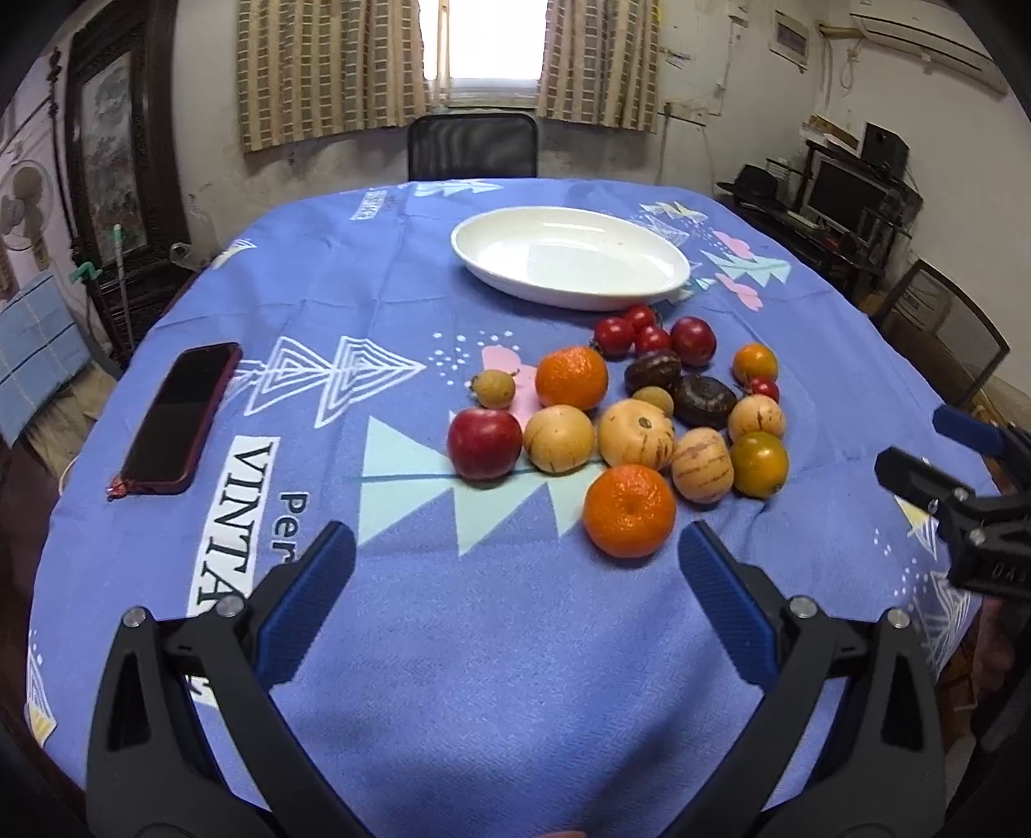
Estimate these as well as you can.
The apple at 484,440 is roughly 0.038 m across.
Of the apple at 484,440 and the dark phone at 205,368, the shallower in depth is the apple.
